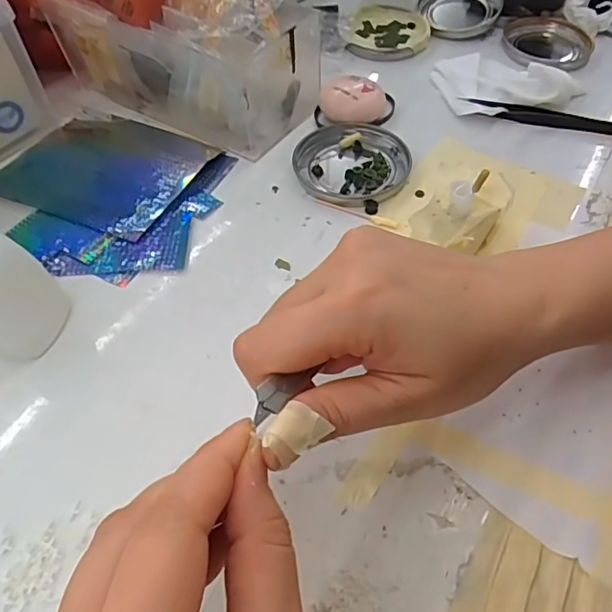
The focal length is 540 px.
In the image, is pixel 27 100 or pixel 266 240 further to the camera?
pixel 27 100

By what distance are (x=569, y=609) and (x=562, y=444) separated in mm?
72

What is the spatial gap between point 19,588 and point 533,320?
0.228 m

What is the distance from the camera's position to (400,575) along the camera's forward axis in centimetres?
21.7

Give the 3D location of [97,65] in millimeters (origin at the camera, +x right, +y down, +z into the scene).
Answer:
(-150, -177, 419)

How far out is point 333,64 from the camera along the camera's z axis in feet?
1.472

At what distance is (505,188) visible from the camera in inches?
11.85

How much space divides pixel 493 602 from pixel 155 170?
0.317m

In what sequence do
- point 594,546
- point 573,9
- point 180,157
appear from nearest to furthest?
point 594,546, point 180,157, point 573,9

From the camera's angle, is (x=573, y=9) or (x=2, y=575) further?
(x=573, y=9)

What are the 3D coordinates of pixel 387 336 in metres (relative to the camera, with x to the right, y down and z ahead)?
(0.028, 0.010, 0.179)

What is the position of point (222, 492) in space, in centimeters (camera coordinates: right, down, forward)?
(-2.2, 5.2, 15.3)

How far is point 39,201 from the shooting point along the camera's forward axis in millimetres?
361

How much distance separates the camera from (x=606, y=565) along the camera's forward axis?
0.679ft

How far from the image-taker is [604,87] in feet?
1.391

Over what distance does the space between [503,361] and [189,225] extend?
220 mm

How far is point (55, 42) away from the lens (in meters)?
0.421

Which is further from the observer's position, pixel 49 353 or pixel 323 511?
pixel 49 353

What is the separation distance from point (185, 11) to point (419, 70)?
0.614ft

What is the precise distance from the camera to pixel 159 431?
0.881 feet

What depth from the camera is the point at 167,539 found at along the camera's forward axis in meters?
0.138

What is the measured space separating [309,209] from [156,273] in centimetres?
10.1

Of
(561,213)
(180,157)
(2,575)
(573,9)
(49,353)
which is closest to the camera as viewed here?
(2,575)
